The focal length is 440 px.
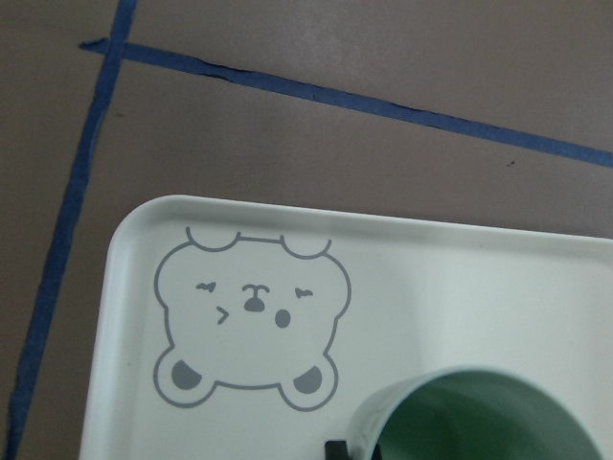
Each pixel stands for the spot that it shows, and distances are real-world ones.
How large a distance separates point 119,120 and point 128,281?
3.41 inches

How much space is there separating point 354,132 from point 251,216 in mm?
79

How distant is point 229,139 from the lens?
0.806 ft

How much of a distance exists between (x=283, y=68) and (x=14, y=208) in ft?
0.529

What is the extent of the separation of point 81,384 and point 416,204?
7.85 inches

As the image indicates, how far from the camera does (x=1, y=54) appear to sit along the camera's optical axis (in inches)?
9.15

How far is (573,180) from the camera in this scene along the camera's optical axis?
279mm

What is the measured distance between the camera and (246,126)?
0.249 meters

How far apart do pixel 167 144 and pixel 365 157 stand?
0.111 m

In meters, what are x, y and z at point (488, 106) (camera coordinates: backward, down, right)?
(-0.277, -0.076, 0.113)

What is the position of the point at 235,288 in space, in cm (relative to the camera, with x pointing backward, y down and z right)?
(-23.2, 3.2, -3.8)

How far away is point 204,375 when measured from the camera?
0.223m

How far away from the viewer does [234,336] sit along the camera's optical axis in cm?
22.8

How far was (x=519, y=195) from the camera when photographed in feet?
0.887

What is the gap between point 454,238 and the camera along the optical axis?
25.5cm

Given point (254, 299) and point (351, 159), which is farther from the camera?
point (351, 159)

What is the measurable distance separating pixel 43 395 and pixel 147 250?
3.27 inches

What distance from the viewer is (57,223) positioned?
0.735 feet

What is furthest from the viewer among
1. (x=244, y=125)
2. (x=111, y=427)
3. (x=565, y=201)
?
(x=565, y=201)

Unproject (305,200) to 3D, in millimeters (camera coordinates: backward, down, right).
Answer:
(-247, -15, -1)

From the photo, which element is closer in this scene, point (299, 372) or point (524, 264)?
point (299, 372)

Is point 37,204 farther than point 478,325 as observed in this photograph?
No

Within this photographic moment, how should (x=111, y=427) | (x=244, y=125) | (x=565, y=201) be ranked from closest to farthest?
1. (x=111, y=427)
2. (x=244, y=125)
3. (x=565, y=201)
